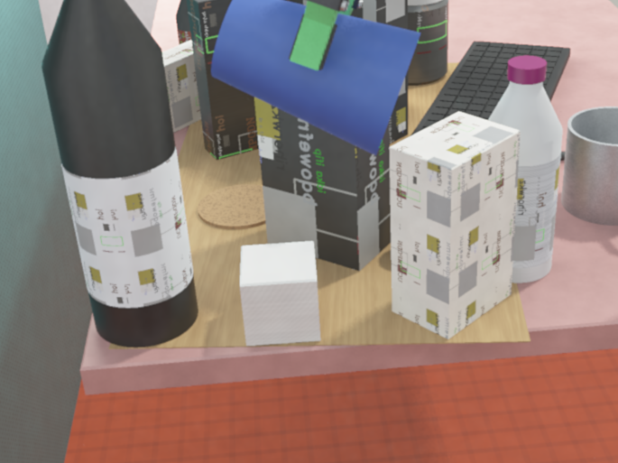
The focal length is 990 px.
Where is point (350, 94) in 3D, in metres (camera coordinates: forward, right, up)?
(0.472, 0.020, 0.065)

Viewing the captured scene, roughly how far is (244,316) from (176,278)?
0.209ft

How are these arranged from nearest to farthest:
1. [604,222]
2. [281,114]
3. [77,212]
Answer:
[77,212]
[281,114]
[604,222]

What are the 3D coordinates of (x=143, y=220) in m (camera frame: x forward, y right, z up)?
(0.749, -0.125, 0.008)

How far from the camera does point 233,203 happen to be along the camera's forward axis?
3.280ft

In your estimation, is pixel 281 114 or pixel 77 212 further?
pixel 281 114

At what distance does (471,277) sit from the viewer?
0.783 metres

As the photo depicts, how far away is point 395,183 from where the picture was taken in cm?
76.2

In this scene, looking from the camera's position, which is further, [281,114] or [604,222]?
[604,222]

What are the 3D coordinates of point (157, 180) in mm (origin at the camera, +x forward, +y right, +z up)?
(743, -114, 38)

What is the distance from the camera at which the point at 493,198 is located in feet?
2.514

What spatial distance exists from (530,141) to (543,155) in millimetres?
18

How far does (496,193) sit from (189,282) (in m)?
0.258

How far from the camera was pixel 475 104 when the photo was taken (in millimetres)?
1150

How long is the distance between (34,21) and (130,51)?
56.90 inches

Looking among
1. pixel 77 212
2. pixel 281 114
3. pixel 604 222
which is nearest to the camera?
pixel 77 212

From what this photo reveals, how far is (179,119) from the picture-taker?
1.168 metres

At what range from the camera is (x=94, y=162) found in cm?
72.0

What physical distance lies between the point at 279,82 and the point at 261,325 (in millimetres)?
341

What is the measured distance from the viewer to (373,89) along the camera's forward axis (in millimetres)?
469

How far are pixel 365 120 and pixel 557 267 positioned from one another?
450 millimetres

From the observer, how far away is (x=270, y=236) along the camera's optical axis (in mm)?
928
